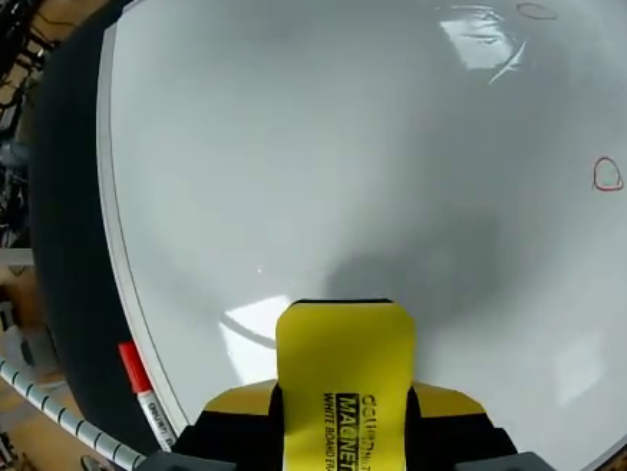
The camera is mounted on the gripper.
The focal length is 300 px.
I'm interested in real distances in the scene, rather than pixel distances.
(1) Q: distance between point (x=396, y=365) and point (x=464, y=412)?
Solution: Around 2.8 cm, point to point.
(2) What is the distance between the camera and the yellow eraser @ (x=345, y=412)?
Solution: Roughly 8.8 cm.
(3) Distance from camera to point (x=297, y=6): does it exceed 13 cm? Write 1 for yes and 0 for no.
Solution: 1
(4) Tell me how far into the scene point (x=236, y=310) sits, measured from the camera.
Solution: It's about 16.8 cm away.
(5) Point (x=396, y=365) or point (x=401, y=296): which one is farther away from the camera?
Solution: Point (x=401, y=296) lies farther out.
